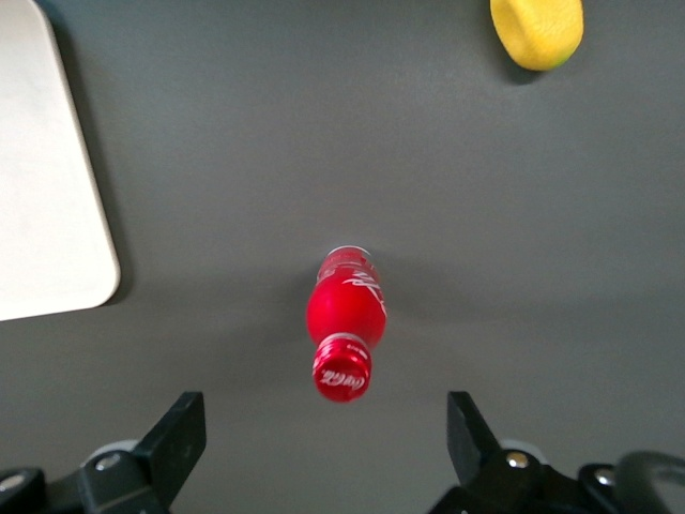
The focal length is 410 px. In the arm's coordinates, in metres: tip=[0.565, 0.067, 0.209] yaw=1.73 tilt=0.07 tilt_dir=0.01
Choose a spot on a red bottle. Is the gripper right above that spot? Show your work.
Red bottle: pixel (346, 310)
Spot straight below the gripper: (325, 371)
Offset right in the picture ~ 0.009 m
Offset up in the picture ~ 0.014 m
Picture right, in the arm's axes = (cos(yaw), sin(yaw)) = (cos(1.73), sin(1.73)) = (-0.159, 0.987)
Picture up, in the arm's axes = (-sin(yaw), cos(yaw)) = (-0.987, -0.159)
Move = offset right * picture right + offset up * picture up = 0.009 * (-0.159, 0.987) + 0.014 * (-0.987, -0.159) = (-0.015, 0.007) m
New position = tip + move = (0.565, 0.067) + (-0.015, 0.007) = (0.550, 0.074) m
Distance to move = sqrt((-0.015)**2 + 0.007**2) = 0.017 m
Lined up (within 0.02 m)? 0.017 < 0.02, so yes
